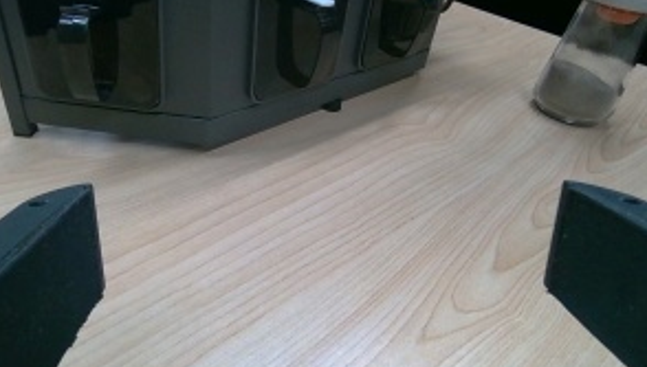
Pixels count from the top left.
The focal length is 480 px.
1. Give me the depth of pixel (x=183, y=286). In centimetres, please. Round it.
23 cm
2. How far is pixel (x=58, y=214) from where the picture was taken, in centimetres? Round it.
7 cm
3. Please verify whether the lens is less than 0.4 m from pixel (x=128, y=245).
yes
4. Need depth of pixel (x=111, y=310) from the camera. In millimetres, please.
212 mm
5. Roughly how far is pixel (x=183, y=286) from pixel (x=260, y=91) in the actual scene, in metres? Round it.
0.16 m
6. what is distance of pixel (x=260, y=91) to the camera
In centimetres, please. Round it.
33 cm
